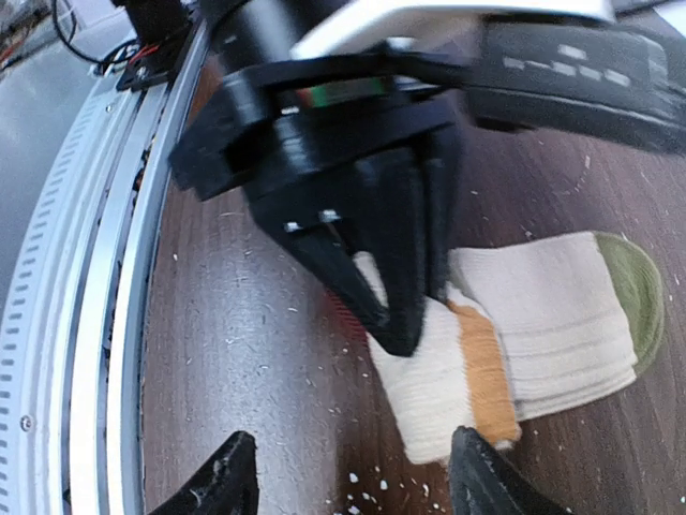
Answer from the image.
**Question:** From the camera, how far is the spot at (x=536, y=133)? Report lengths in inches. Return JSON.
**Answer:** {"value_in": 8.8}

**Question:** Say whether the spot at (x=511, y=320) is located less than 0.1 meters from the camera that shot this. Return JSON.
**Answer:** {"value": false}

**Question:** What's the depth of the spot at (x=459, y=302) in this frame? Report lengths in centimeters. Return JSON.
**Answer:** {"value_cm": 13.6}

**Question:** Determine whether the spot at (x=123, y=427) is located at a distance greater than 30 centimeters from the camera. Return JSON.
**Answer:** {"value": false}

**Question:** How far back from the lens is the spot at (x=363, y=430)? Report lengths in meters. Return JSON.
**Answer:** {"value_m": 0.145}

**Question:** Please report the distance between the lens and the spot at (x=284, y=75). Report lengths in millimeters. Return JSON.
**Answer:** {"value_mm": 73}

